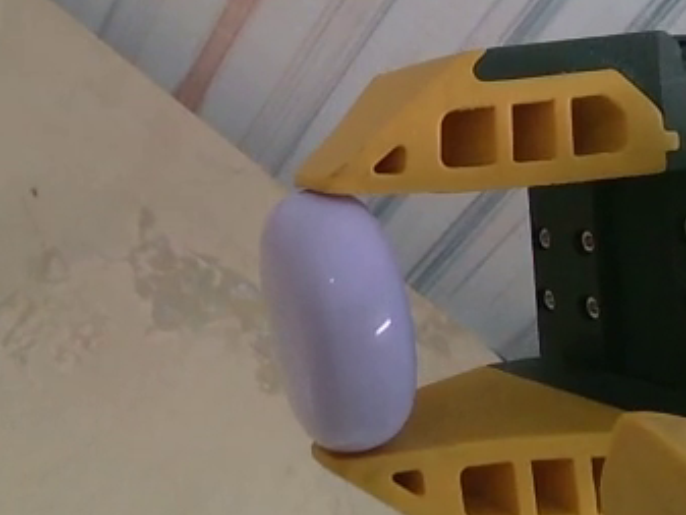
Please identify which of the point at (222, 139) and the point at (123, 471) is nearest the camera. Answer in a sentence. -> Of the point at (222, 139) and the point at (123, 471), nearest the camera position is the point at (123, 471).
Please identify which of the point at (33, 155) and the point at (601, 117) is nearest the camera. Answer in a sentence. -> Of the point at (33, 155) and the point at (601, 117), nearest the camera position is the point at (601, 117).
Please identify which of the point at (656, 121) and the point at (642, 11) is nearest the camera. Answer in a sentence. -> Of the point at (656, 121) and the point at (642, 11), nearest the camera position is the point at (656, 121).
From where this photo was taken, how far away is the point at (642, 86)? Answer in a sentence. -> The estimated depth of the point at (642, 86) from the camera is 14.7 cm.
